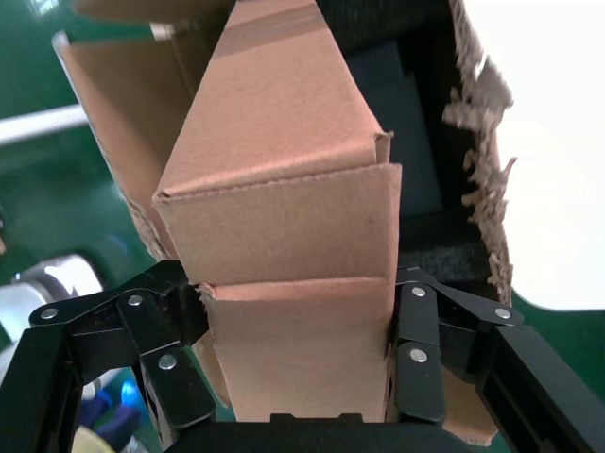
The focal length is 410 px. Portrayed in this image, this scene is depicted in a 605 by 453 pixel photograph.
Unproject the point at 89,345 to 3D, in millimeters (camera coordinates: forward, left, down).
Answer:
(105, 57, 32)

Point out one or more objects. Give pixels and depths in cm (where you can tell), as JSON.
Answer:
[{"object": "small box", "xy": [281, 178]}, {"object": "dark foam", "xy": [398, 124], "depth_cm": 49.0}]

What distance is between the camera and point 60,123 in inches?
51.99

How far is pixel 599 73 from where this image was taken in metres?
0.392

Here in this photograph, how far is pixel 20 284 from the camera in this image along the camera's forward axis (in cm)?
167.2

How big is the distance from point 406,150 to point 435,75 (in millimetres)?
88

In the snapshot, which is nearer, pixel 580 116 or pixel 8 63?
pixel 580 116

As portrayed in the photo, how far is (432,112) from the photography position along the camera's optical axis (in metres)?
0.481

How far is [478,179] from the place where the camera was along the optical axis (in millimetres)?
265

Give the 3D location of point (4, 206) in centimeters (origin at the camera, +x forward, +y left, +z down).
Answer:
(196.8, 151.5, -10.4)

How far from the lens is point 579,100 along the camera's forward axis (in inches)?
16.04

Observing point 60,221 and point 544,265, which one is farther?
point 60,221

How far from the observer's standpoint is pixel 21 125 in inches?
46.65

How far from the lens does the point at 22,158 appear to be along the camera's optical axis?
1744 millimetres

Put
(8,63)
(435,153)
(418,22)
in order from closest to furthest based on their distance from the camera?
1. (418,22)
2. (435,153)
3. (8,63)

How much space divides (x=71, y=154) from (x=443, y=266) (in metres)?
1.645

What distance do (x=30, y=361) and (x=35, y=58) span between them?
1790 millimetres

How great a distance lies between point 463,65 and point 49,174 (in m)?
1.923
